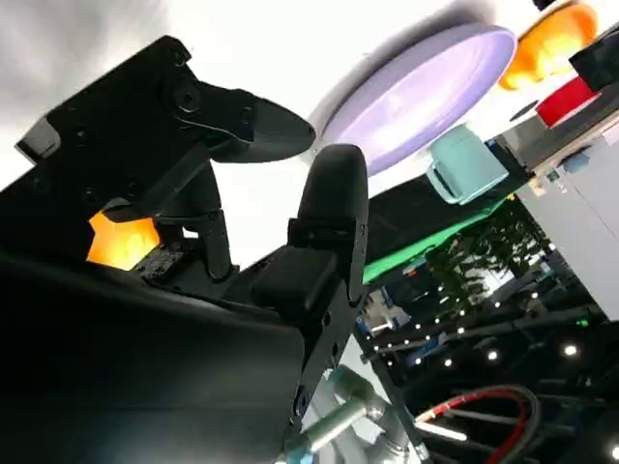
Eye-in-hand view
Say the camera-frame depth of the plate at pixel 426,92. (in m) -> 0.35
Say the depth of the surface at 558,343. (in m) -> 4.38
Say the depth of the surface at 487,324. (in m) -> 4.98
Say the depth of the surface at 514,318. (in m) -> 4.75
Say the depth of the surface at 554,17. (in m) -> 0.35
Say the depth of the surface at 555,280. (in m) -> 4.39
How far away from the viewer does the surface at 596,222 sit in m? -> 2.13
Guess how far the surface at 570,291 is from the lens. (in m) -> 4.30
